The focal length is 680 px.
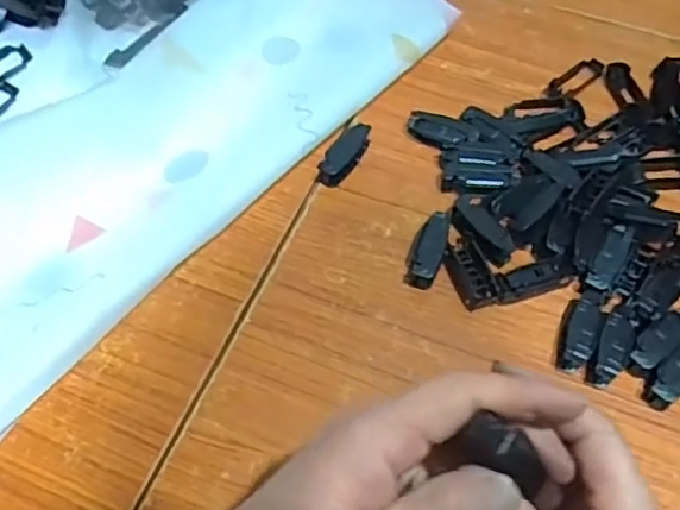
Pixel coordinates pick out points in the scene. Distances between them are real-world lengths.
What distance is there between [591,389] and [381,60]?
262mm

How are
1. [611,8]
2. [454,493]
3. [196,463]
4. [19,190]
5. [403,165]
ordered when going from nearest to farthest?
[454,493] < [196,463] < [19,190] < [403,165] < [611,8]

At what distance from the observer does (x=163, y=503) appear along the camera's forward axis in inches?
13.42

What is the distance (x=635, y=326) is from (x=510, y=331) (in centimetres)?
6.9

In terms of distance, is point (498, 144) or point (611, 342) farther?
point (498, 144)

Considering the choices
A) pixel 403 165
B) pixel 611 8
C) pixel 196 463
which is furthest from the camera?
pixel 611 8

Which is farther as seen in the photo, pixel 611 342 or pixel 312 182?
pixel 312 182

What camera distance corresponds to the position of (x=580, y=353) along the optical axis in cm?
37.2

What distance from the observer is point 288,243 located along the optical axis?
16.66 inches

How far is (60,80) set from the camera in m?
0.480

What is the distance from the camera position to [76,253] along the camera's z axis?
0.407 metres

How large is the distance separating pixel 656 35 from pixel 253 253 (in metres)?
0.362

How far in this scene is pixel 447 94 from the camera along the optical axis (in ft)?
1.624

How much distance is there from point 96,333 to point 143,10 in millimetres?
267

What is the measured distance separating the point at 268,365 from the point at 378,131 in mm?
186

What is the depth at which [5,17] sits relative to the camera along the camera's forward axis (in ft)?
1.570

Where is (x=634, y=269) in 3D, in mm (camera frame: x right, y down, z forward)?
(176, 9, 403)

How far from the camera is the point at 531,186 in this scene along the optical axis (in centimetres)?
43.1

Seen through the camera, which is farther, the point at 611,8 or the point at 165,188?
the point at 611,8

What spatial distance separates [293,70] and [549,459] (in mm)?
324

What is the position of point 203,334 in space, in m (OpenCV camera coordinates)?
(-0.078, 0.046, 0.389)

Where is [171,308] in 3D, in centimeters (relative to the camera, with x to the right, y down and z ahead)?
(-9.8, 3.1, 39.7)

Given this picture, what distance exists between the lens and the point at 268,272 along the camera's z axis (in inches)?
16.19
